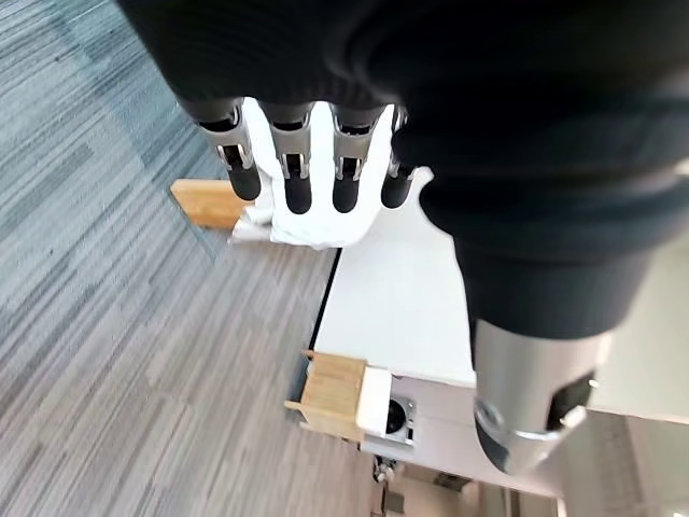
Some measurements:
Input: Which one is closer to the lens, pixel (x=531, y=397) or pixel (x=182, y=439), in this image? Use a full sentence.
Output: Pixel (x=531, y=397) and pixel (x=182, y=439) differ in depth, and the closer of them is pixel (x=531, y=397).
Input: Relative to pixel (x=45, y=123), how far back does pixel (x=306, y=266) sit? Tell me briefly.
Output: The range offset of pixel (x=306, y=266) beyond pixel (x=45, y=123) is 1165 mm.
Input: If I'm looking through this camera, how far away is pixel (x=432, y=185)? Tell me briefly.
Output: In camera coordinates, pixel (x=432, y=185) has a depth of 75 mm.
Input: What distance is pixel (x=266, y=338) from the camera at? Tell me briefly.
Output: The depth at pixel (x=266, y=338) is 1461 mm.
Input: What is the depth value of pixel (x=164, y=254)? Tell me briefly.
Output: Pixel (x=164, y=254) has a depth from the camera of 897 mm.
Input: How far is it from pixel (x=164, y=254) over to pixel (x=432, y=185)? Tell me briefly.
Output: The straight-line distance between pixel (x=164, y=254) and pixel (x=432, y=185) is 972 mm.
